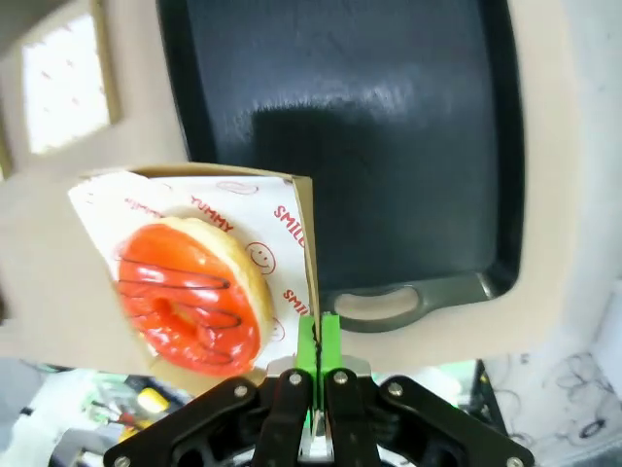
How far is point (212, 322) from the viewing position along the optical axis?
5.81 inches

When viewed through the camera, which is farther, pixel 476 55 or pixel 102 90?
pixel 102 90

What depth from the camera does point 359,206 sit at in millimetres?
311

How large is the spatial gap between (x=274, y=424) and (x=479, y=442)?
0.169 ft

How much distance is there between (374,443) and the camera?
7.3 cm

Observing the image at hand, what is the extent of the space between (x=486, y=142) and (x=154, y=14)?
32.4cm

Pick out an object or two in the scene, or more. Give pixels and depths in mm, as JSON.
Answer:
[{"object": "black tray", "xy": [369, 117], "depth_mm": 278}, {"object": "paper-lined cardboard box", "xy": [292, 209], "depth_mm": 132}, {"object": "glossy red donut", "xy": [190, 297], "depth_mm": 143}]

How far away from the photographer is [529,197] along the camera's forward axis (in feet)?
0.971

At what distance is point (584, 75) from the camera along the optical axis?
239 millimetres

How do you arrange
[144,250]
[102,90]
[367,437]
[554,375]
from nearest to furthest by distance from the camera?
[367,437]
[144,250]
[102,90]
[554,375]

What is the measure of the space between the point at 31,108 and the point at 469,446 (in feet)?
1.537

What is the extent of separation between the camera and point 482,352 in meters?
0.373

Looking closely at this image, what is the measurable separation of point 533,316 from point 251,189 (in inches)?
14.55

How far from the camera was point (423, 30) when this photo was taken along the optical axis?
9.59 inches

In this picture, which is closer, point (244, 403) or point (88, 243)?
point (244, 403)

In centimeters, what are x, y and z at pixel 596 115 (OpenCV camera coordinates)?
(27.7, -12.5, 25.3)

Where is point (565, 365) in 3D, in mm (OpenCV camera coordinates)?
(1317, 653, 1456)

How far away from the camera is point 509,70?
23.2cm
